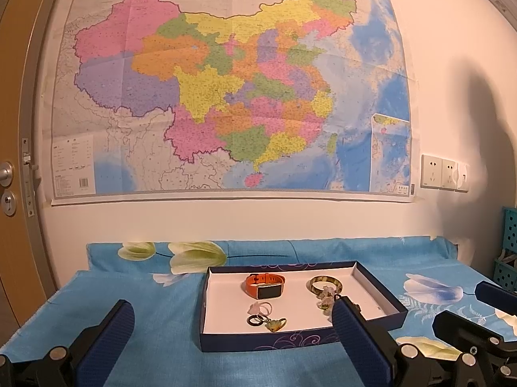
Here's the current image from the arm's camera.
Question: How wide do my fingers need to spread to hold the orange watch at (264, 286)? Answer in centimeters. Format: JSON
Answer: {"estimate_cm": 6.3}

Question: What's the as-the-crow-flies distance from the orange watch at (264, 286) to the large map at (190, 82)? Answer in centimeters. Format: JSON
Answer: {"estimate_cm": 42.3}

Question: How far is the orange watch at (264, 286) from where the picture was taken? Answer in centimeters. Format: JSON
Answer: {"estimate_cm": 38.7}

